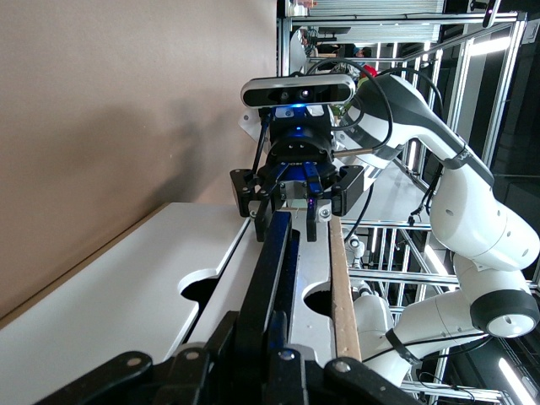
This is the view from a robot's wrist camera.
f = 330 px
Can you tell if the bar at pixel (274,253) is more than 30 cm away from the camera?
[A] No
[B] Yes
A
how far away is the spot at (101,303) from the camera in this shot
[A] 4.1 cm
[B] 20.2 cm
[C] 11.9 cm
[D] 7.0 cm
B
Depth difference? the spot at (520,287) vs. the spot at (78,359).
[A] 36.4 cm
[B] 67.7 cm
A
From the camera, how far is the spot at (462,274)?
[A] 59.2 cm
[B] 128.6 cm
[C] 279.5 cm
A
Is the spot at (326,354) farther from the camera than the spot at (182,126), or is it the other way around?
[A] the spot at (182,126)
[B] the spot at (326,354)
A
The bar at pixel (274,253) from the spot at (101,303), distance?
[A] 11.3 cm
[B] 20.5 cm
A
